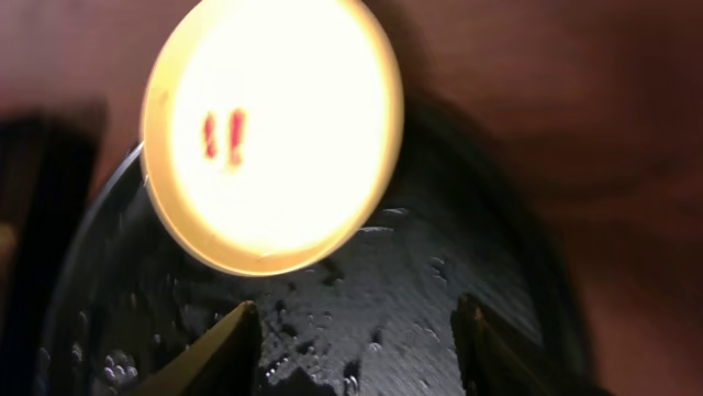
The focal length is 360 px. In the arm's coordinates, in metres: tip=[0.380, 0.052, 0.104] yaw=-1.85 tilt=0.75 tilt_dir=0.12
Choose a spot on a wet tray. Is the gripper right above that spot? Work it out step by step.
Wet tray: at (441, 274)
Where the gripper would land: (416, 307)
Gap right in the image ≈ 0.014 m
Gap up in the image ≈ 0.019 m
Image right, in the arm's axes = (cos(yaw), sin(yaw)) = (cos(-1.85), sin(-1.85)) = (-0.276, -0.961)
Image up, in the arm's axes = (-sin(yaw), cos(yaw)) = (0.961, -0.276)
Move = gap right · image right + gap up · image up = 0.014 · (-0.276, -0.961) + 0.019 · (0.961, -0.276) = (0.014, -0.019) m
Target = tip + move = (0.380, 0.052) + (0.014, -0.019) = (0.394, 0.033) m
Length of the move = √(0.014² + (-0.019)²) = 0.024 m
Lined up (within 0.02 m)? 0.024 ≥ 0.02, so no
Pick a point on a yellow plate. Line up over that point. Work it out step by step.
Yellow plate: at (269, 131)
Where the gripper would land: (416, 307)
Gap right in the image ≈ -0.086 m
Gap up in the image ≈ 0.107 m
Image right, in the arm's axes = (cos(yaw), sin(yaw)) = (cos(-1.85), sin(-1.85)) = (-0.276, -0.961)
Image up, in the arm's axes = (-sin(yaw), cos(yaw)) = (0.961, -0.276)
Move = gap right · image right + gap up · image up = -0.086 · (-0.276, -0.961) + 0.107 · (0.961, -0.276) = (0.127, 0.053) m
Target = tip + move = (0.380, 0.052) + (0.127, 0.053) = (0.507, 0.105) m
Length of the move = √(0.127² + 0.053²) = 0.138 m
Already lined up (within 0.02 m)? 0.138 ≥ 0.02, so no
